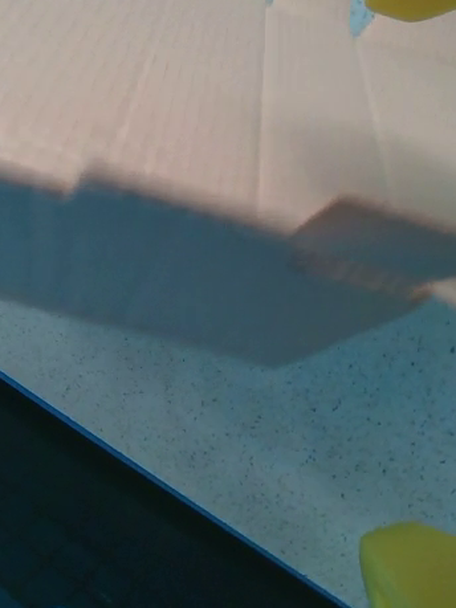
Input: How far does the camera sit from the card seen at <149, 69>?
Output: 14.1 cm
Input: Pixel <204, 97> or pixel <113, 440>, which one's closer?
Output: pixel <204, 97>
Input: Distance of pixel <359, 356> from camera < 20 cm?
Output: no
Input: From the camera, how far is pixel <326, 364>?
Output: 41.8 cm
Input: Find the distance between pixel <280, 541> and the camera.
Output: 49.4 cm
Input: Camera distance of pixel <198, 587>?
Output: 47.7 cm
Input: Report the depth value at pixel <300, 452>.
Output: 45.4 cm
